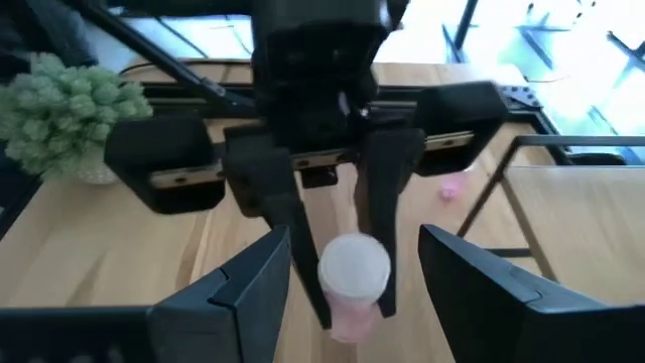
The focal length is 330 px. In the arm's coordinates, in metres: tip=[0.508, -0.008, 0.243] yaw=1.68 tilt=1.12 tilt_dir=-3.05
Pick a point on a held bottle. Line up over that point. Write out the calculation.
Held bottle: pixel (354, 282)
Spot straight below the gripper: (355, 270)
Error right in the image ≈ 0.000 m
Error up in the image ≈ -0.004 m
Image right, in the arm's axes = (cos(yaw), sin(yaw)) = (cos(1.68), sin(1.68)) = (-0.109, 0.994)
Image up, in the arm's axes = (-sin(yaw), cos(yaw)) = (-0.994, -0.109)
Move = error right * image right + error up * image up = 0.000 * (-0.109, 0.994) + (-0.004) * (-0.994, -0.109) = (0.004, 0.000) m
New position = tip + move = (0.508, -0.008) + (0.004, 0.000) = (0.512, -0.008) m
Distance to move = sqrt(0.004^2 + 0.000^2) = 0.004 m
Lined up before the move (within 0.02 m)? 0.004 < 0.02, so yes
